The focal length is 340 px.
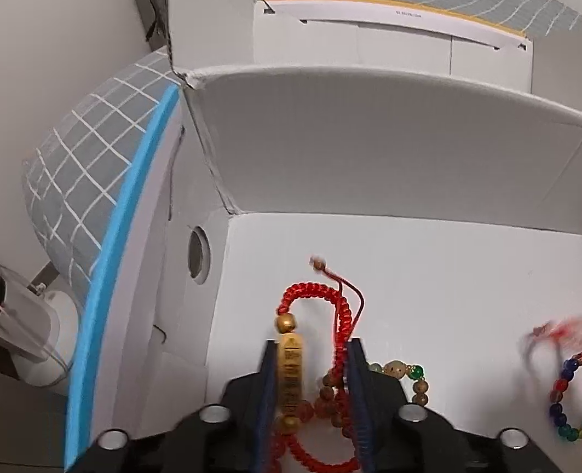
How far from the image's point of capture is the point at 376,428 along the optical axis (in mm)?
70

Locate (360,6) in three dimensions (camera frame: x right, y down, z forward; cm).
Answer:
(7.3, -26.3, 31.2)

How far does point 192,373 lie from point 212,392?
0.083ft

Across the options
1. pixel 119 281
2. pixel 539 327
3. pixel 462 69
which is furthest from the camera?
pixel 462 69

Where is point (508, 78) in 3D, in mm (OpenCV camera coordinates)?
(261, -205, 318)

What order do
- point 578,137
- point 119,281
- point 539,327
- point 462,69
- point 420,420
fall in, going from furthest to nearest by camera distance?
point 462,69 → point 539,327 → point 578,137 → point 119,281 → point 420,420

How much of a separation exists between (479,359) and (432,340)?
3.6cm

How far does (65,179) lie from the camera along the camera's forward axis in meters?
0.301

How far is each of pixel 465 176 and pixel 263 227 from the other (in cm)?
14.4

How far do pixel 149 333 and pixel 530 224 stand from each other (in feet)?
0.904

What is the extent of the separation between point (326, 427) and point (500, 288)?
15.5 cm

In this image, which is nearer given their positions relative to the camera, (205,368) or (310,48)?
(205,368)

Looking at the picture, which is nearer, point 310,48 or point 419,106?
point 419,106

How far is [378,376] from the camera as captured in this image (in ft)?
0.299

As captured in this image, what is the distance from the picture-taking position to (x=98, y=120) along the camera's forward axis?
13.26 inches

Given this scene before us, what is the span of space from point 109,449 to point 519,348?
0.235 metres

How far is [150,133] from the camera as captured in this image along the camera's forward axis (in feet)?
0.426

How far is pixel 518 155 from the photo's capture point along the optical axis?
171 mm

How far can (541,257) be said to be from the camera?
0.215m

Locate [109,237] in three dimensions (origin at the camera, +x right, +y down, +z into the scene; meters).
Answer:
(-0.064, -0.001, 0.106)

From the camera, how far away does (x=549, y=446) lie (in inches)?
5.57

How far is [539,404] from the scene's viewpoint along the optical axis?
15.9 centimetres
